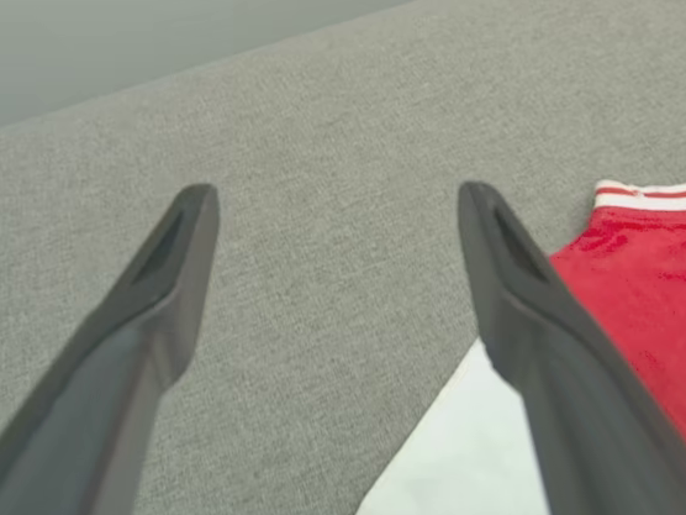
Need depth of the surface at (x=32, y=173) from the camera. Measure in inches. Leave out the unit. 12.7
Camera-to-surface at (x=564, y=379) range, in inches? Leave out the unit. 3.0
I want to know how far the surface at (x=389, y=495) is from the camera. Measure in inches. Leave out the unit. 9.2
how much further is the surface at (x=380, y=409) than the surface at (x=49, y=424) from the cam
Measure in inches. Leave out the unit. 7.4
